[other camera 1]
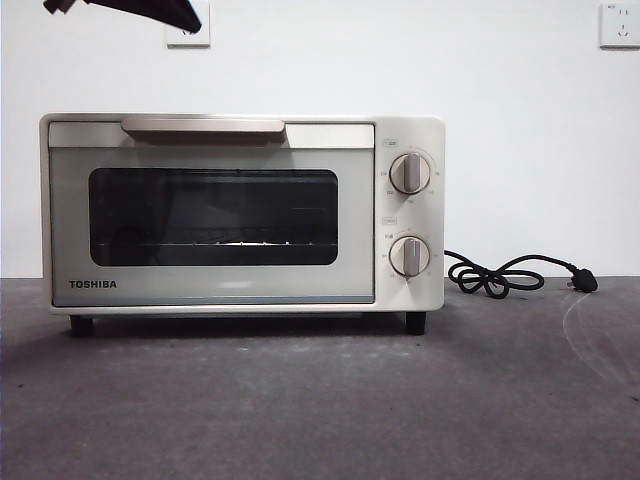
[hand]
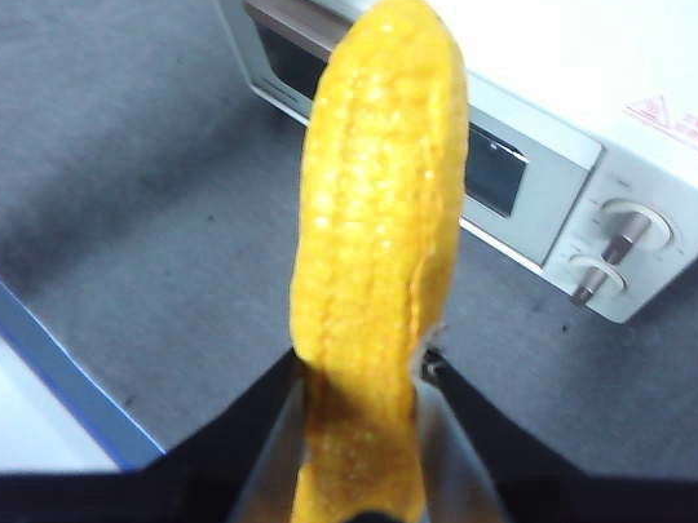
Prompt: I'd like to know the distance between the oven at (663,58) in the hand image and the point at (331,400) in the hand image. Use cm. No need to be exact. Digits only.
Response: 25

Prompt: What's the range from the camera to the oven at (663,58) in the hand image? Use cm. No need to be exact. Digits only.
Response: 27

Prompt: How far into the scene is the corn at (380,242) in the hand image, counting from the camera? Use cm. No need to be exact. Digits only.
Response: 11

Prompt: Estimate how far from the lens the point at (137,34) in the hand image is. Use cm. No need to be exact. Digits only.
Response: 59

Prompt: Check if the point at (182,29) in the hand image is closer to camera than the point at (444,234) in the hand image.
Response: no

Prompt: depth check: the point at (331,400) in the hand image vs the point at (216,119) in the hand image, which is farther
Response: point at (216,119) in the hand image

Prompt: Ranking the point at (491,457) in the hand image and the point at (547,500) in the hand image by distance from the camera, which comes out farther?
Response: point at (491,457) in the hand image

